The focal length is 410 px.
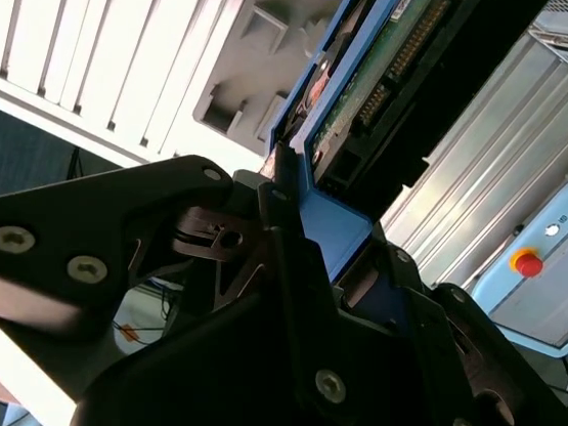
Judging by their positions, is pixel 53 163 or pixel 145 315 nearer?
pixel 53 163

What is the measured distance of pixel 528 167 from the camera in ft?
1.608

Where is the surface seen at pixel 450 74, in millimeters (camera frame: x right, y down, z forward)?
(47, -39, 114)

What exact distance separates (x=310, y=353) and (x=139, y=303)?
4.951 ft

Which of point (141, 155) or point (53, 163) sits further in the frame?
point (53, 163)

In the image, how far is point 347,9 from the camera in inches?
8.68

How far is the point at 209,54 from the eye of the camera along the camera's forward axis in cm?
43.1

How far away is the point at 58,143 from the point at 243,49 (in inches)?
45.38

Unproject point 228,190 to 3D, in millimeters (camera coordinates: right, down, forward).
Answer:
(-15, -6, 110)

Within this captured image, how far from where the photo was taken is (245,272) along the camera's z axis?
10.2 cm

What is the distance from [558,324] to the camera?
57.7 cm

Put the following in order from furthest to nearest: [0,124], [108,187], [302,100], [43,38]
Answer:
[0,124] → [43,38] → [302,100] → [108,187]

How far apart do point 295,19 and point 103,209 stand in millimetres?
381

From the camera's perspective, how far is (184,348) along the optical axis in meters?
0.067

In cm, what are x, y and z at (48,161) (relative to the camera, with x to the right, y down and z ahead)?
(-79.1, -17.4, 136.7)

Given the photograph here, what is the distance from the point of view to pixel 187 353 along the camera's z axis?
6.6 centimetres

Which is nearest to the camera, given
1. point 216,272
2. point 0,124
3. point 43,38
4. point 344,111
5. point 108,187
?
point 108,187

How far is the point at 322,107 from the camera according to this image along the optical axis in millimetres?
160

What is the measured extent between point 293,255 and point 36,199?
53 mm

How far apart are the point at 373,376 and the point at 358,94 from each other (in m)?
0.090

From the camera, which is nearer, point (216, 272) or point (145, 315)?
point (216, 272)

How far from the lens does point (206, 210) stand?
0.342 ft

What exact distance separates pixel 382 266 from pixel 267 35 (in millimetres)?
349
